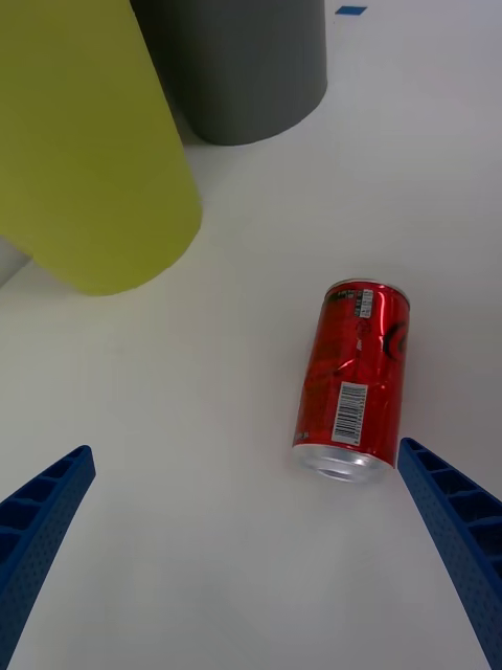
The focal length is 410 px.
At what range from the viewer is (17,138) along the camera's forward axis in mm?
230

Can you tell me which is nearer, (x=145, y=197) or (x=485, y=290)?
(x=485, y=290)

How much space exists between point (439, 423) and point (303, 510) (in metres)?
0.09

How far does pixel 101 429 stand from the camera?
0.30 m

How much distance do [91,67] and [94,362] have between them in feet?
0.68

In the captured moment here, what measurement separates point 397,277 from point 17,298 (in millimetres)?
356

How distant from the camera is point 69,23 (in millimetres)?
212

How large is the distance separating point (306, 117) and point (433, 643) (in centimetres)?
43.3

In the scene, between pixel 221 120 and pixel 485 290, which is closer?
pixel 485 290

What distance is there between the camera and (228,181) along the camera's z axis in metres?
0.40

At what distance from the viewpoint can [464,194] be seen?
0.31 m

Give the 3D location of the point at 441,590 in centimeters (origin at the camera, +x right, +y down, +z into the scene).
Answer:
(9.1, 12.0, 19.2)

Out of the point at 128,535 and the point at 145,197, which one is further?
the point at 145,197

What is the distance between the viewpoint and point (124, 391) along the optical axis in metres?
0.31

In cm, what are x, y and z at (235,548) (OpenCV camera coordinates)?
(-0.8, 11.8, 23.0)

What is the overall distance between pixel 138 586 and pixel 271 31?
0.42 m

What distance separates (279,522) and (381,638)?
0.07 m

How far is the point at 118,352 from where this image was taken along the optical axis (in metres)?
0.33

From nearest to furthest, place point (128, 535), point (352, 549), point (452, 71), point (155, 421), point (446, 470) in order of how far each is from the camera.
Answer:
point (446, 470) → point (352, 549) → point (128, 535) → point (155, 421) → point (452, 71)

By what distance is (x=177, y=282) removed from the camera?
353 mm

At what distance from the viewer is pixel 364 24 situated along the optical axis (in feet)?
1.56

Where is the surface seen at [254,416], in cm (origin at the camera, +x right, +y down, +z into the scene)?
(0.3, 5.1, 26.9)

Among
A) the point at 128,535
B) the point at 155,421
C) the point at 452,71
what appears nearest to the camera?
the point at 128,535
